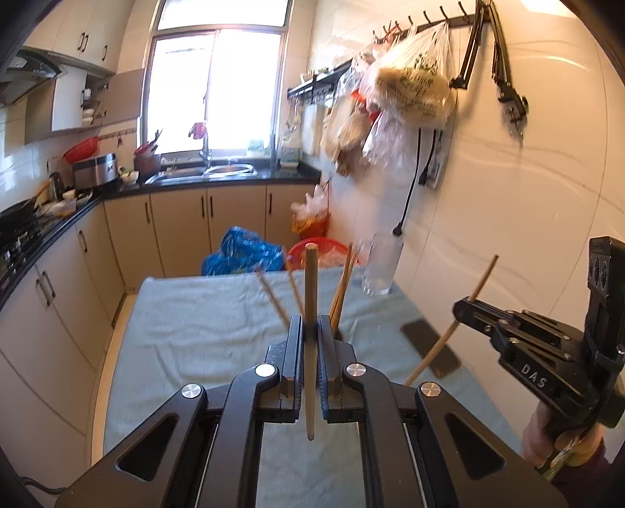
Seen from the camera, the red basket at (324, 250) lies at a depth of 1095 millimeters.
Relative to the camera, the light-blue towel at (203, 321) sits at a depth of 465 millimeters.
From the lens, the surface at (483, 119) is about 412 millimeters away.
The surface at (240, 202) appears at a camera distance of 1383 millimeters.
